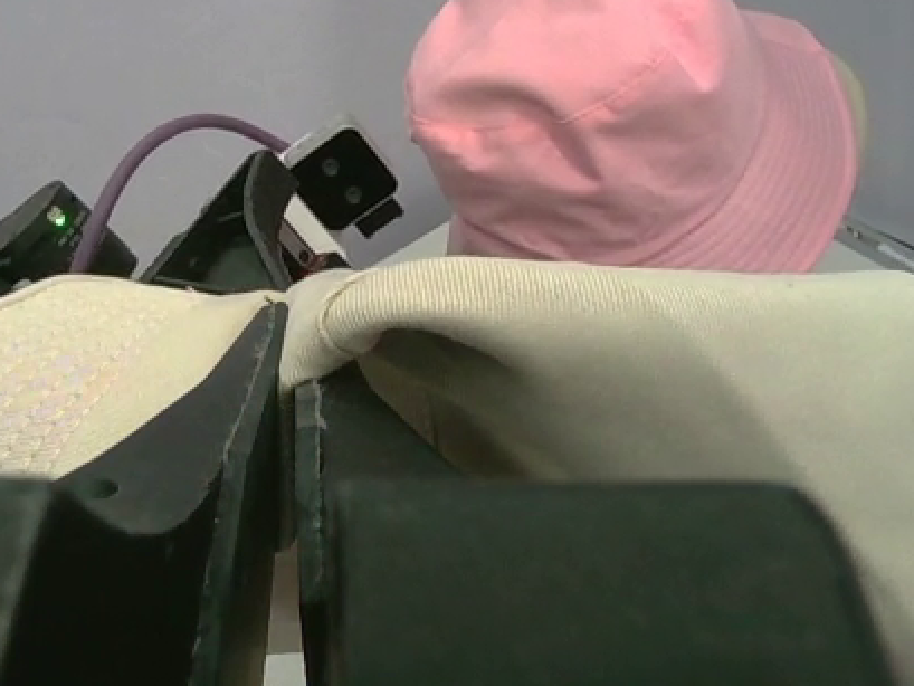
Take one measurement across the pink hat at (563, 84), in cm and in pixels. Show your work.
True span ≈ 24.5 cm
Opposite edges: (407, 78), (845, 97)
Span in pixels = sqrt((845 - 407)^2 + (97 - 78)^2) = 438 px
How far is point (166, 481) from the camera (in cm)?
7.4
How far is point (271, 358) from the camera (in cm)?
11.3
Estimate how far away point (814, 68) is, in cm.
49.1
